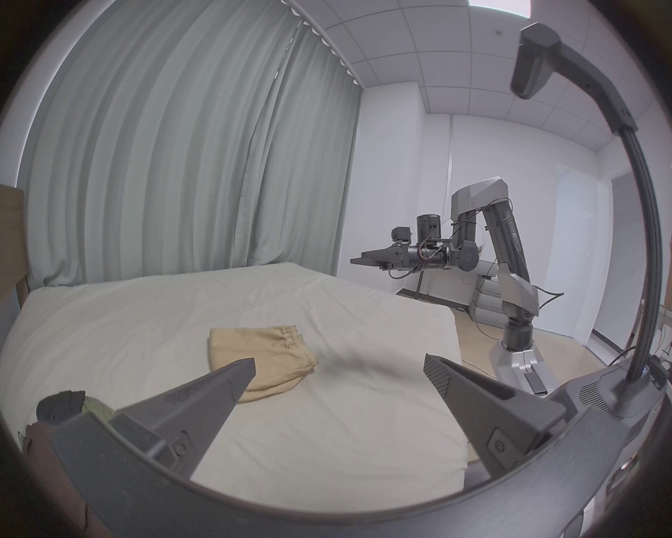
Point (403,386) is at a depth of 0.410 m.
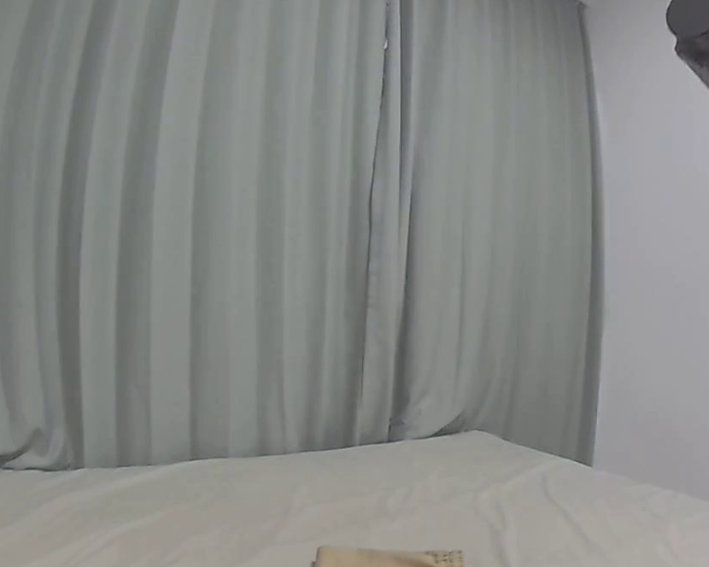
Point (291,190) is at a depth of 1.552 m.
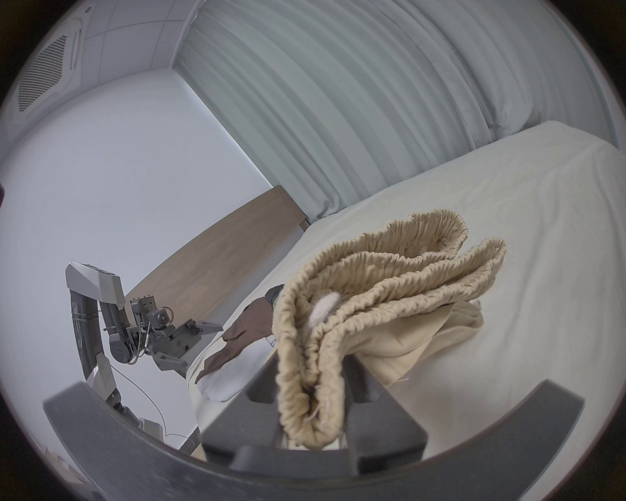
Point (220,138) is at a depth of 1.228 m.
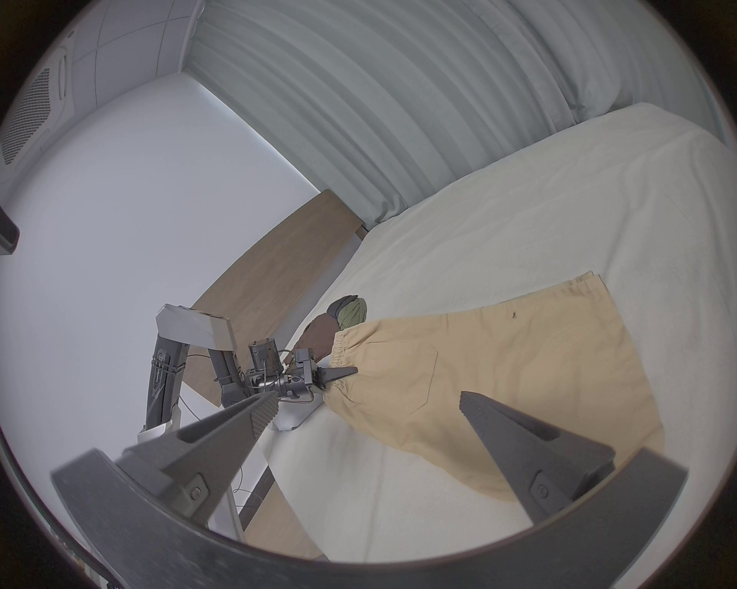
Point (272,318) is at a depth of 0.980 m.
